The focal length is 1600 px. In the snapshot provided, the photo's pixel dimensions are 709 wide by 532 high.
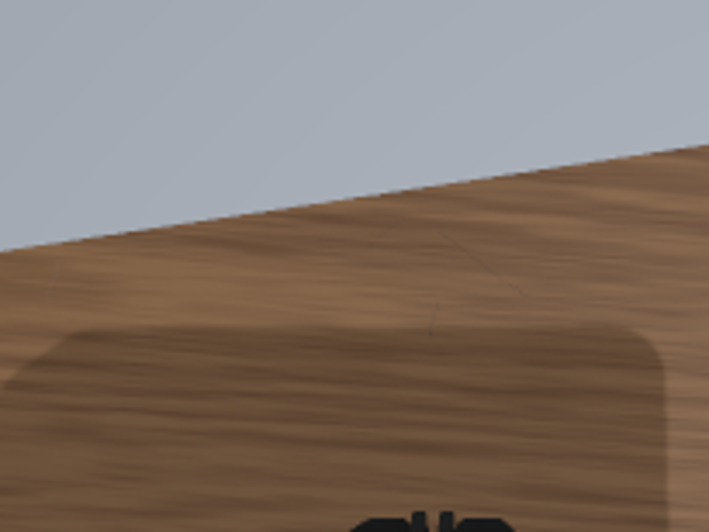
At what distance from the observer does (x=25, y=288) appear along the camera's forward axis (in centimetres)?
28.6

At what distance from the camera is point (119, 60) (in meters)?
0.287

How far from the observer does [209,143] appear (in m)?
0.281

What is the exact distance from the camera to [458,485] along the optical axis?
266 mm

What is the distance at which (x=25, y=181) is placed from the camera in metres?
0.288

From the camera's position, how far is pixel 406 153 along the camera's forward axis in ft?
0.898

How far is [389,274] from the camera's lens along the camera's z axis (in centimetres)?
27.2
